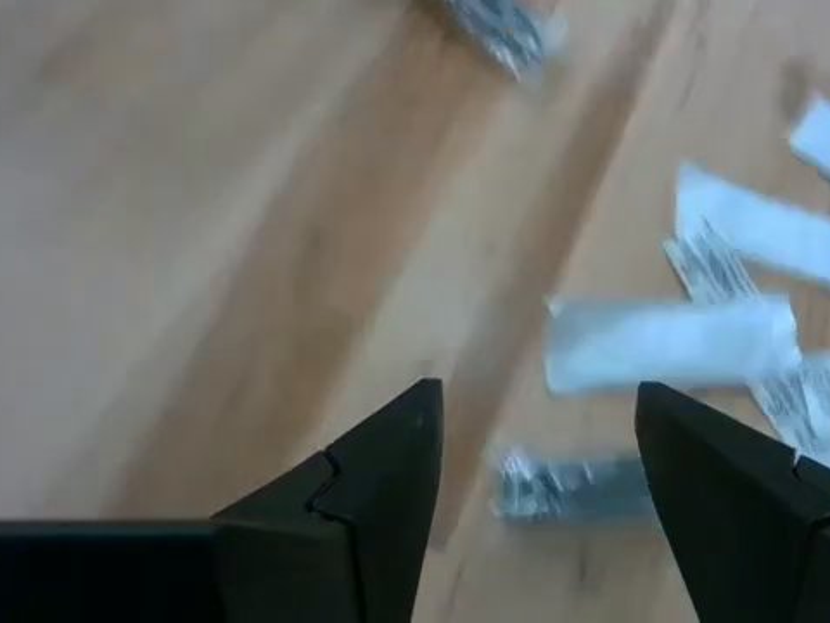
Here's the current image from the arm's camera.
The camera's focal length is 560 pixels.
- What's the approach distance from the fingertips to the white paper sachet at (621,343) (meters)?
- 0.063 m.
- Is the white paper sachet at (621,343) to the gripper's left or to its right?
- Right.
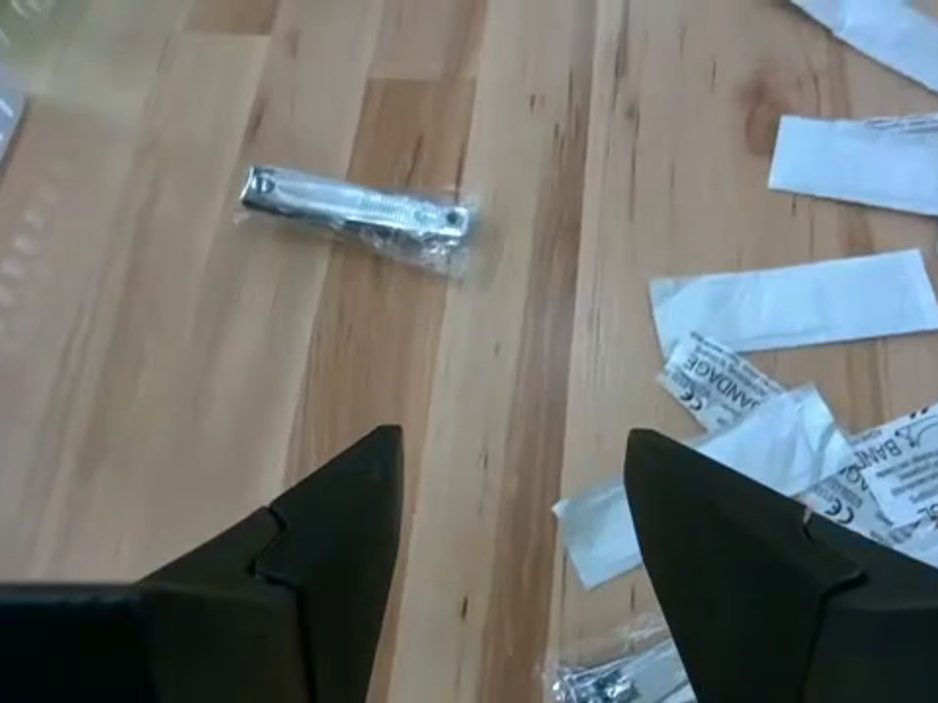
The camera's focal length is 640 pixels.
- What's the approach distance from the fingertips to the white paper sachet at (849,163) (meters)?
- 0.134 m.
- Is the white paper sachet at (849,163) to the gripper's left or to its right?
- Right.
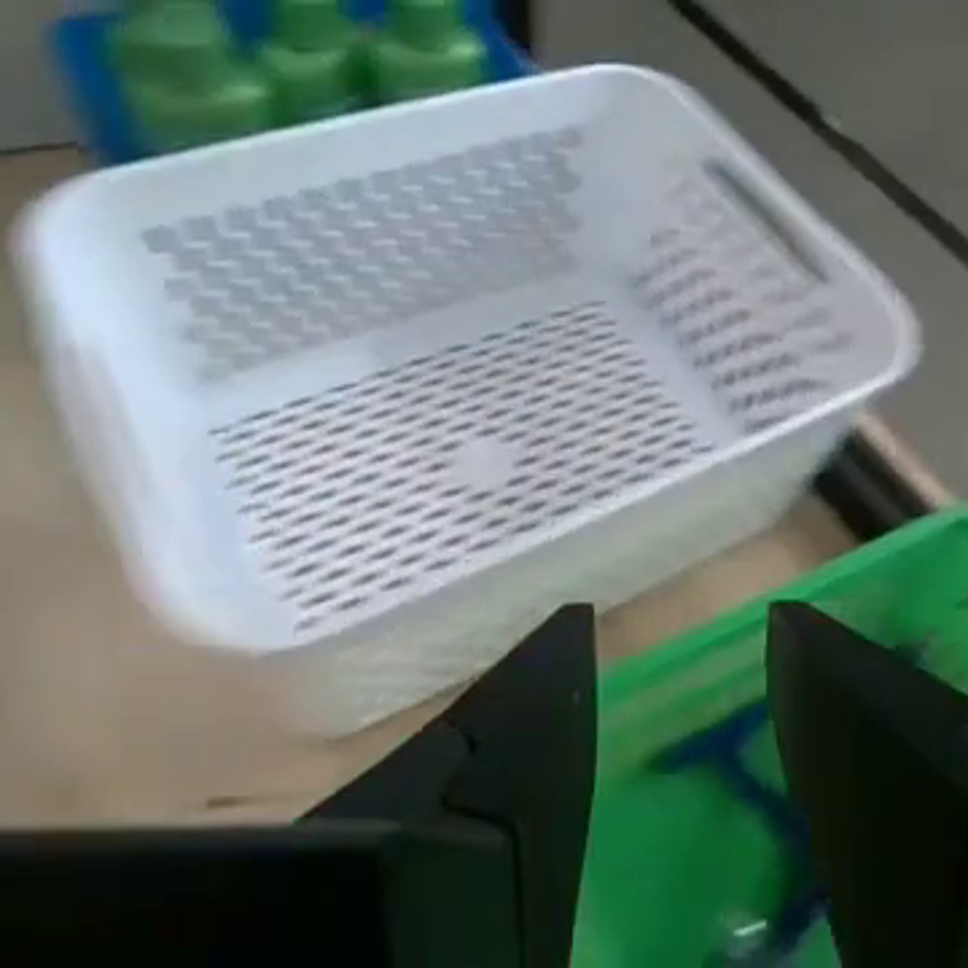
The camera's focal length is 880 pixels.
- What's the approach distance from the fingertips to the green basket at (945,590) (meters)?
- 0.120 m.
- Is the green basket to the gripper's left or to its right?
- Right.
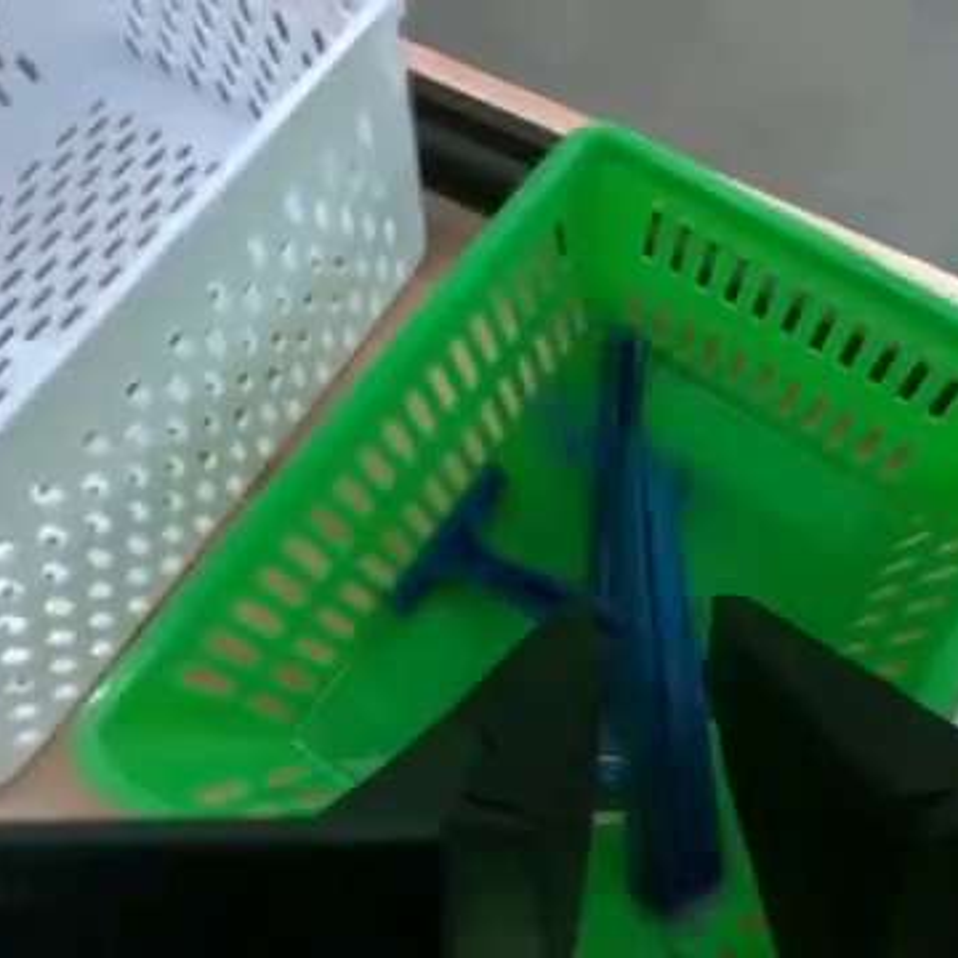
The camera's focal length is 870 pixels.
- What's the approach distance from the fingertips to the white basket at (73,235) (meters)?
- 0.145 m.
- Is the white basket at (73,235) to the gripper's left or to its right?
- Left.
